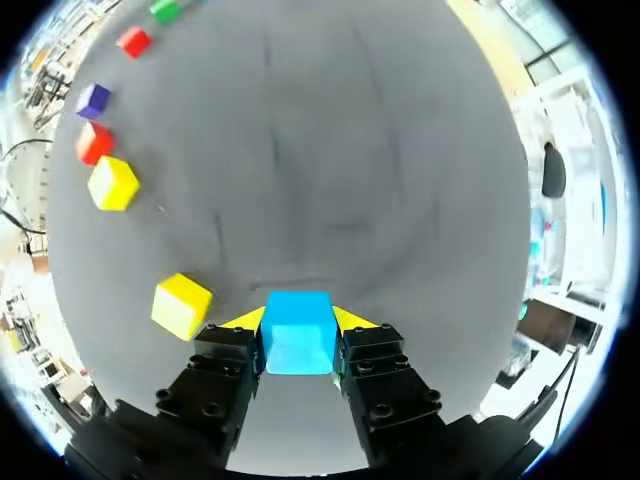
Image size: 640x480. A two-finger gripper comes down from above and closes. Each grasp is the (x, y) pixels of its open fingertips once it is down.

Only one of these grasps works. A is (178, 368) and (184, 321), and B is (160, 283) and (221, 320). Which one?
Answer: B

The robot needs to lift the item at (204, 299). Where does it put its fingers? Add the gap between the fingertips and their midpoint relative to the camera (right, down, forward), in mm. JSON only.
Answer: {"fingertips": [[149, 298], [234, 301]], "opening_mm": 79, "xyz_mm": [-88, 50, 132]}

